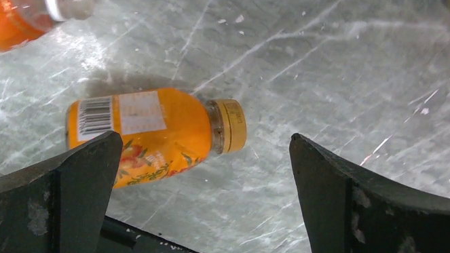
Operator: Determine whether the white sticker at x=140, y=106 is narrower than 1 cm.
a) No
b) Yes
Robot: a
Operator: How much distance separates the camera from the crushed orange-labelled bottle at x=172, y=128?
a) 18.5 cm
b) 38.4 cm
Robot: a
